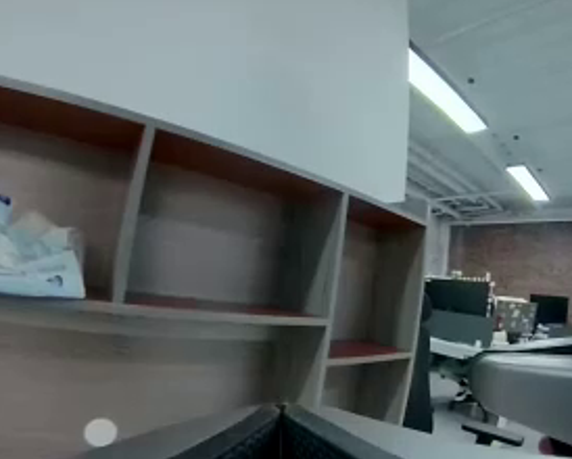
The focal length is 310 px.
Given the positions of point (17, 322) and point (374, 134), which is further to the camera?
point (374, 134)

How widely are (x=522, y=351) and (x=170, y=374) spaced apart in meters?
0.48

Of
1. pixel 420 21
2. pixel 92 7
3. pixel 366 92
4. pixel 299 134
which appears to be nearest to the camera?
pixel 92 7

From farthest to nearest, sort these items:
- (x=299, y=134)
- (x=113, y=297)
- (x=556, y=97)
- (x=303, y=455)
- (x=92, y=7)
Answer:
1. (x=556, y=97)
2. (x=299, y=134)
3. (x=92, y=7)
4. (x=113, y=297)
5. (x=303, y=455)

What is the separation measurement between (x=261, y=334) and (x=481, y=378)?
0.46m

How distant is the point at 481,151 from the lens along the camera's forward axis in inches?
127.39

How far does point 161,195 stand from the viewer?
0.47 m

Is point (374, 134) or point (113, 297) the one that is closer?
point (113, 297)

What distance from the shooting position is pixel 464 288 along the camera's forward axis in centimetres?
231.2

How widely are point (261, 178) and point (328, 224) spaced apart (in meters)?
0.13

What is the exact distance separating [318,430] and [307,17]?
32.03 inches

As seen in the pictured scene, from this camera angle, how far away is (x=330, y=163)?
2.219 feet

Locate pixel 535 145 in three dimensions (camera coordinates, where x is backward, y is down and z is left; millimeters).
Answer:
(-2915, -959, -2728)

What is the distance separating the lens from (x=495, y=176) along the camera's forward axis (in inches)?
147.36

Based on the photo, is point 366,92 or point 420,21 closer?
point 366,92

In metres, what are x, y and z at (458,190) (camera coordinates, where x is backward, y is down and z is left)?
(-4.118, -0.562, -2.411)

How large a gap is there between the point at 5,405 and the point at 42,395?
0.06m

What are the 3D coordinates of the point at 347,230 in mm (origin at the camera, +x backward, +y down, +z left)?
(-686, 2, -135)

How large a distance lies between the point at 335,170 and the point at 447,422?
2615 mm

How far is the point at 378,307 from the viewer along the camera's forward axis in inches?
27.39

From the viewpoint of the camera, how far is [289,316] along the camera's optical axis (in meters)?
0.46

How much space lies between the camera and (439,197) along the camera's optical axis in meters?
4.22

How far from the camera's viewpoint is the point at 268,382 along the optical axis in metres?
0.56
